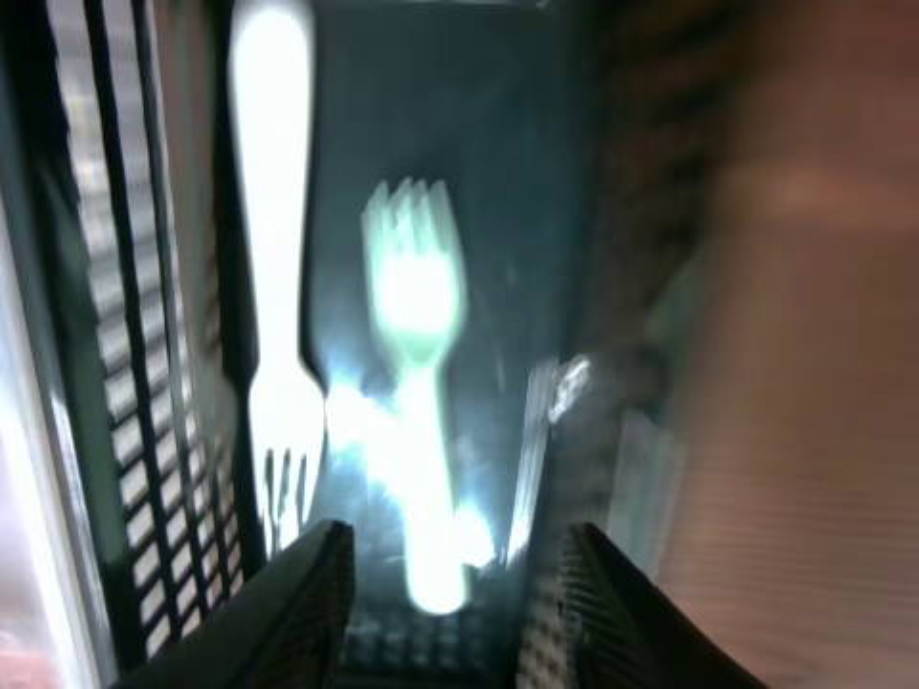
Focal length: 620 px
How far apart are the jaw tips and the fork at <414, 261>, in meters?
0.12
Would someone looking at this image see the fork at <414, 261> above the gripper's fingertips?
yes
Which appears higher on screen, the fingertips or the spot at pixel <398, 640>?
the fingertips
